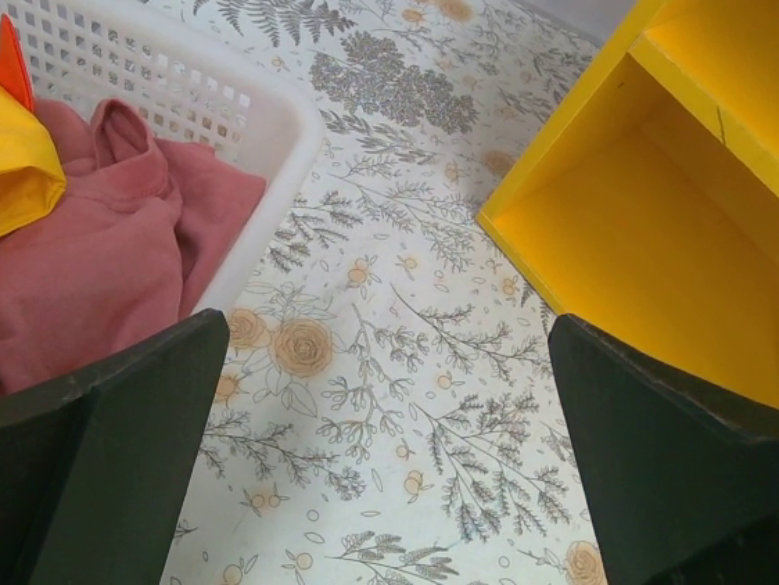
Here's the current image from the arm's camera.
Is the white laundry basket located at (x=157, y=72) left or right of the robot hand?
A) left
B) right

A

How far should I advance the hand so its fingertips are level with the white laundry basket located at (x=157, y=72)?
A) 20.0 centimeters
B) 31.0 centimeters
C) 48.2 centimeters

A

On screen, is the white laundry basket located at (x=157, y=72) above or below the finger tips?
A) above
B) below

A

